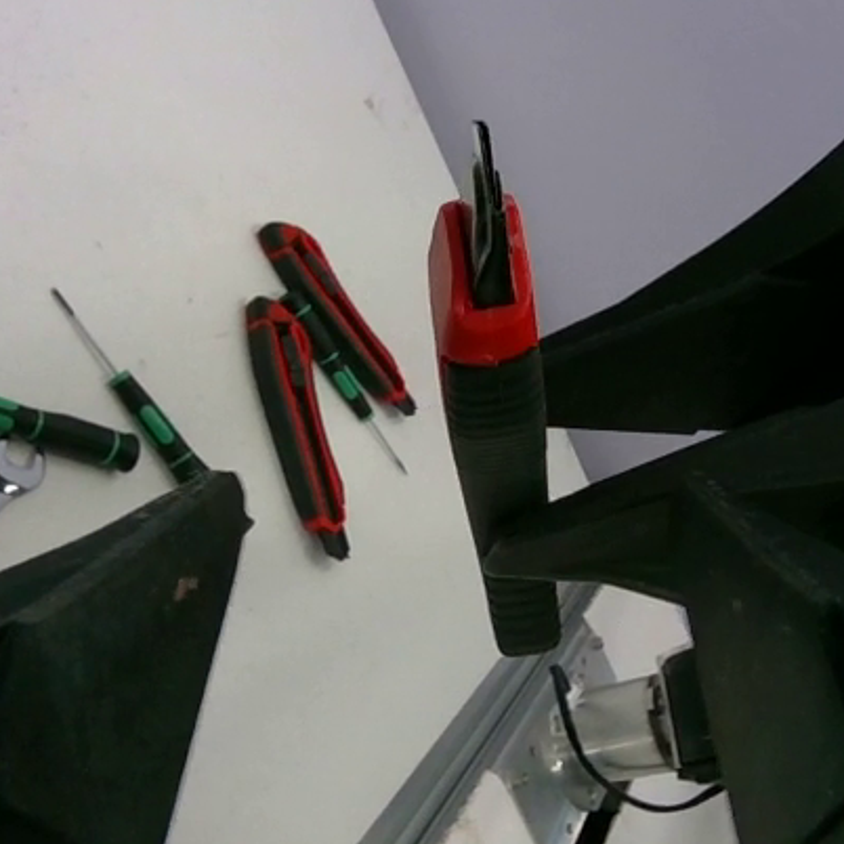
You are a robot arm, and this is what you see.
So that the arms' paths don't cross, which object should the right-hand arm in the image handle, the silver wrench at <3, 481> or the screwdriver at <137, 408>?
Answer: The screwdriver.
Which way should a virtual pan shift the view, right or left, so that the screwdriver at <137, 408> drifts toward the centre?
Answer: Left.
